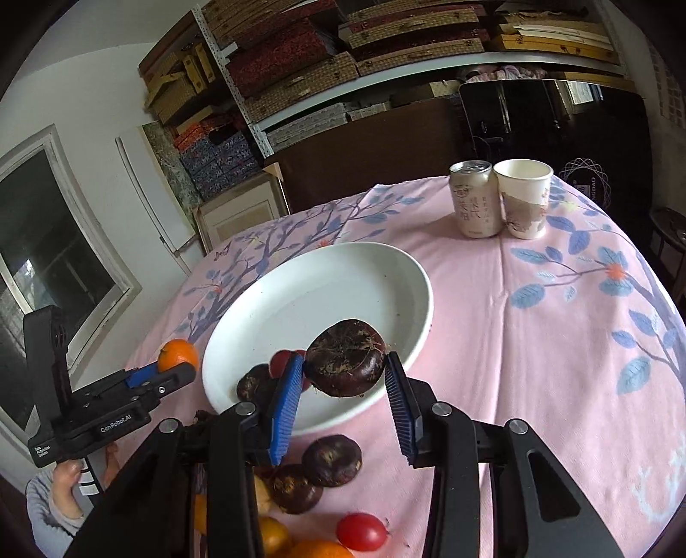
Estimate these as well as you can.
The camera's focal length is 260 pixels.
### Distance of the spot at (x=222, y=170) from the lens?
127.5 centimeters

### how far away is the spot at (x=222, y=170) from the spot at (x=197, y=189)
26.8 centimeters

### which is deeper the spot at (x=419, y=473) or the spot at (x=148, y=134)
The spot at (x=148, y=134)

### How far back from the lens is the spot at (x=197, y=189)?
139.3 centimeters

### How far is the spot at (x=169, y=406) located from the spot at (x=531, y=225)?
51.0 centimeters

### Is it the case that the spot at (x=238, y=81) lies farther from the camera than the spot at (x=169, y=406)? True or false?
True

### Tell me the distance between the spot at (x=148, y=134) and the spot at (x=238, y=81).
72.8 centimeters

